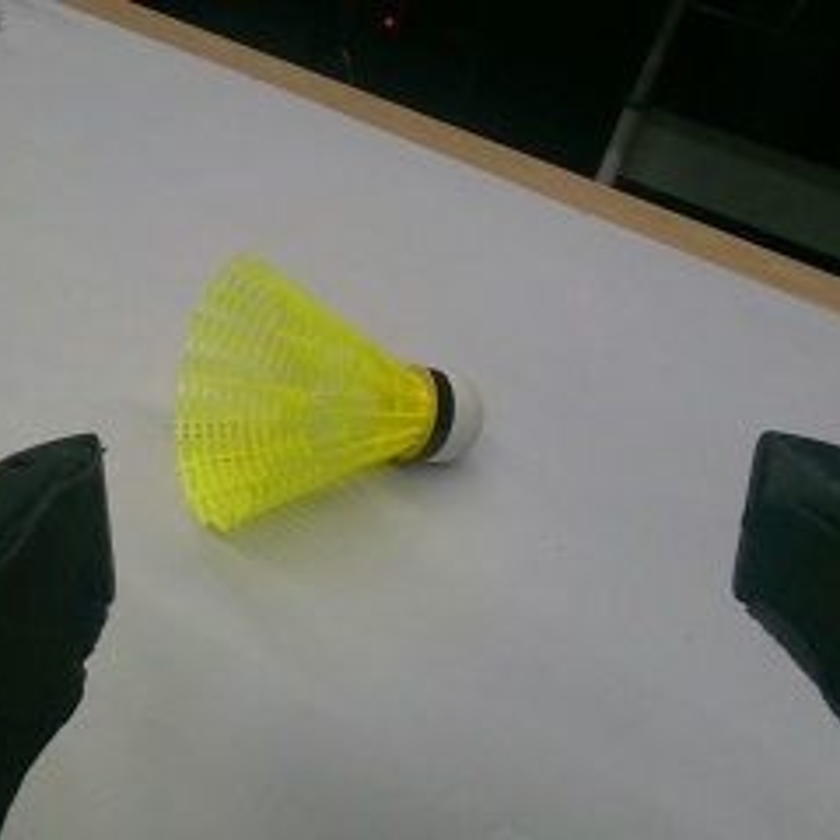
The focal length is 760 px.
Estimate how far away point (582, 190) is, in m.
0.449
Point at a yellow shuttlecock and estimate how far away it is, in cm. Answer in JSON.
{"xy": [257, 407], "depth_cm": 21.1}
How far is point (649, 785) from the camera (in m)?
0.161
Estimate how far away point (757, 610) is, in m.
0.090
